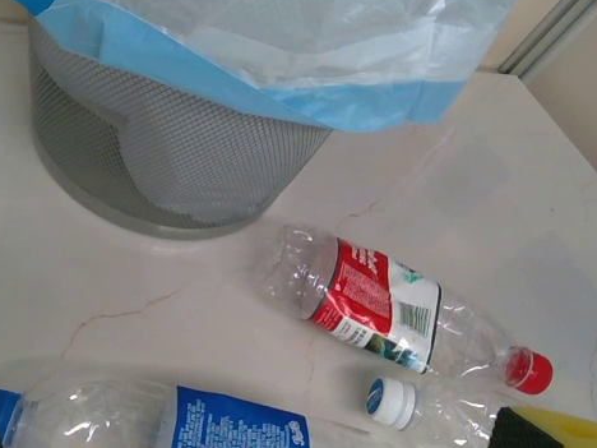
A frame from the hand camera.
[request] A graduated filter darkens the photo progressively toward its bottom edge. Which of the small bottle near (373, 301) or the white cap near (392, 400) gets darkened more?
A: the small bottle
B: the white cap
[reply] B: the white cap
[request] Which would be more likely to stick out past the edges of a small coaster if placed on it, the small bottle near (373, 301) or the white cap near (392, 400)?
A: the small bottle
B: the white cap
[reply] A: the small bottle
